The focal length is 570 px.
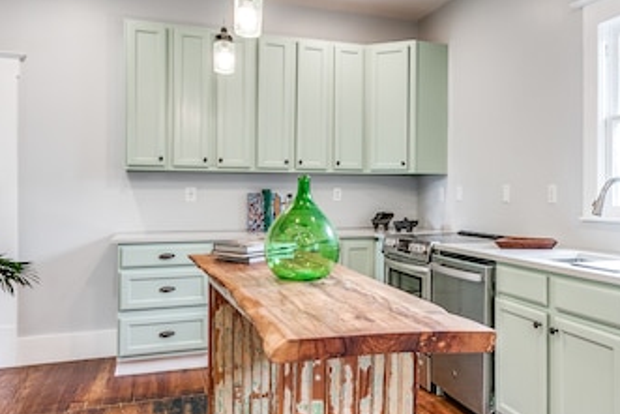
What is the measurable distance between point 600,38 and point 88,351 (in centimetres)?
407

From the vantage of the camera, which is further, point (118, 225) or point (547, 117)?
point (118, 225)

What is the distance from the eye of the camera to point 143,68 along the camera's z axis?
424cm

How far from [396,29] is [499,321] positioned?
3149 millimetres

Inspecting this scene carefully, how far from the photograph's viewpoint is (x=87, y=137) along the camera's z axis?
446 cm

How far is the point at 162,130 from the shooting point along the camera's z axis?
14.1 feet

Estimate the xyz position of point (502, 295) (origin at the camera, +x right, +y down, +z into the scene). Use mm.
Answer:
(991, 449, 2812)

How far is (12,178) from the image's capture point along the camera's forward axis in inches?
170

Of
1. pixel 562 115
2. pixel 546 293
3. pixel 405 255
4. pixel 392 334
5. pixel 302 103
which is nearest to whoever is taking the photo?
pixel 392 334

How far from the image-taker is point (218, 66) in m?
2.99

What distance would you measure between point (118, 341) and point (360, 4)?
316 cm

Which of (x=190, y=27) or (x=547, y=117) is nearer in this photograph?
(x=547, y=117)

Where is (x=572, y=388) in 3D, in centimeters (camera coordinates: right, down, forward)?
(111, 77, 230)

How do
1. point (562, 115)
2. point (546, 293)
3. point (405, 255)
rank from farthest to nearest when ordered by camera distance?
point (405, 255), point (562, 115), point (546, 293)

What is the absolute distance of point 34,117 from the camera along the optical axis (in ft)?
14.3

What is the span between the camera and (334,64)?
4.55 m

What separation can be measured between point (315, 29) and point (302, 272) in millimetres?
3404

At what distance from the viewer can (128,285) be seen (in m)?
4.04

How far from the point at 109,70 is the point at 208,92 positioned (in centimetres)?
77

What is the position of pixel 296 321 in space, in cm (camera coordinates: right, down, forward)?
(-2, 27, 136)

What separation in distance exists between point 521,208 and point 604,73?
1.02 m

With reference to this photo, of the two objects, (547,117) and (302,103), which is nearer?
(547,117)

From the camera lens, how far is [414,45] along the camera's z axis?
446 centimetres
